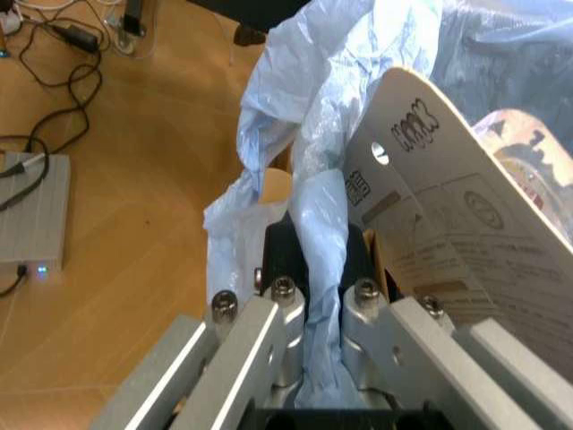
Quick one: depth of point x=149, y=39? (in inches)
Estimated at 47.6in.
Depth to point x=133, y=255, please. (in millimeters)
806mm, roughly.
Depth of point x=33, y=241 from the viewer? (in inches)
27.1in from the camera.
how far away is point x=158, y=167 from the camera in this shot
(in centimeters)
It's about 96.1cm away.
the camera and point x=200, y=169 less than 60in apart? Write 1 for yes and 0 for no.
1
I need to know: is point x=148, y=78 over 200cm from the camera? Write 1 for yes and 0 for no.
0
